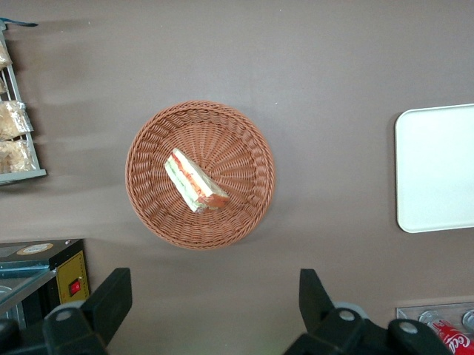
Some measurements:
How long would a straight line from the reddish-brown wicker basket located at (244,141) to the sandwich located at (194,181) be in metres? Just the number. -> 0.143
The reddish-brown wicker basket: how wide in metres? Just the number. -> 0.292
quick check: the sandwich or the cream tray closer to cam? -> sandwich
